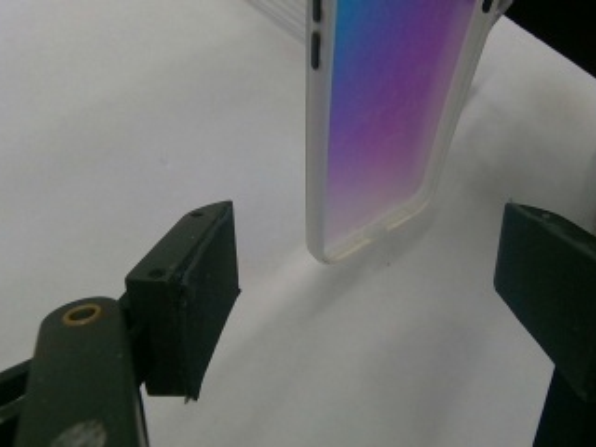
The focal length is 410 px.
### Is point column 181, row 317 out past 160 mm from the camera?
nope

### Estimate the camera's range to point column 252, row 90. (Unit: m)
0.274 m

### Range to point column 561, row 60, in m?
0.411 m

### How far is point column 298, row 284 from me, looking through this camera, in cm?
21.3 cm

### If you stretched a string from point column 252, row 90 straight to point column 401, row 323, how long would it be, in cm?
17.7 cm

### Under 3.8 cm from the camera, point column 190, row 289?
nope

